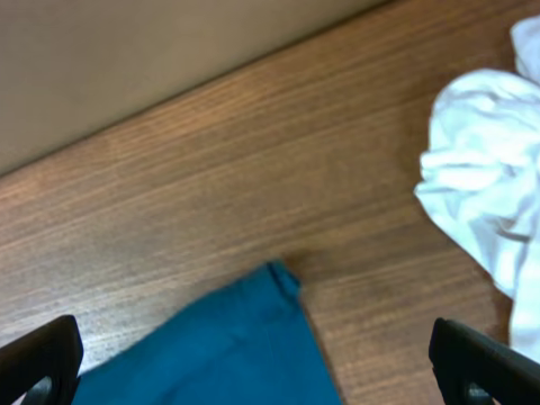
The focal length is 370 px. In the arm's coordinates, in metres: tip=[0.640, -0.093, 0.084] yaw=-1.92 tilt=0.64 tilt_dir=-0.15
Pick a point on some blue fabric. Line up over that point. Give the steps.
Blue fabric: at (230, 354)
Where the gripper would land: (288, 306)
Gap right in the picture ~ -0.030 m
Gap up in the picture ~ -0.024 m
Picture right, in the arm's axes = (cos(yaw), sin(yaw)) = (cos(-1.92), sin(-1.92)) = (-0.342, -0.940)
Picture up, in the arm's axes = (-sin(yaw), cos(yaw)) = (0.940, -0.342)
Move = gap right * picture right + gap up * picture up = -0.030 * (-0.342, -0.940) + (-0.024) * (0.940, -0.342) = (-0.012, 0.036) m
New position = tip + move = (0.640, -0.093) + (-0.012, 0.036) = (0.628, -0.057) m
Distance to move = sqrt((-0.012)**2 + 0.036**2) = 0.038 m
Lined up before moving (within 0.02 m)? 0.038 >= 0.02, so no
